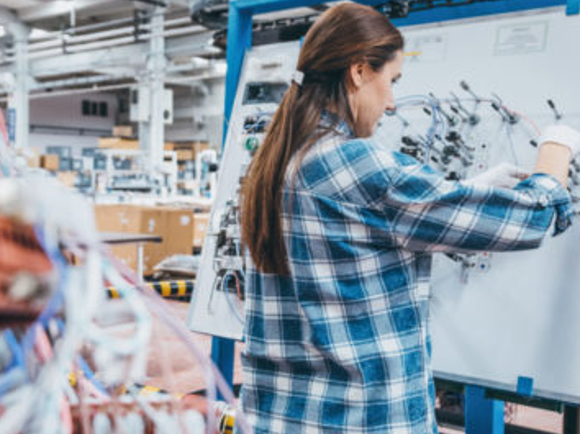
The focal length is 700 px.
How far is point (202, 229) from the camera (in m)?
7.295
